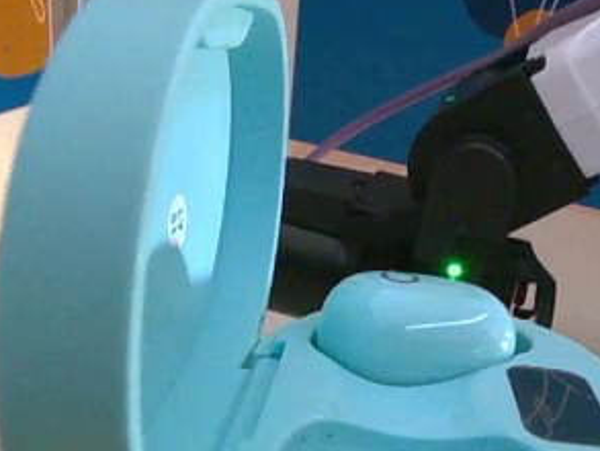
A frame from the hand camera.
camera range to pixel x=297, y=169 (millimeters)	362
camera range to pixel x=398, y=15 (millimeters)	703
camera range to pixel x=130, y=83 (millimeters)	67
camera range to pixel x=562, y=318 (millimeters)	729
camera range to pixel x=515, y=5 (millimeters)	652
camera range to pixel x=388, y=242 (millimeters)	340
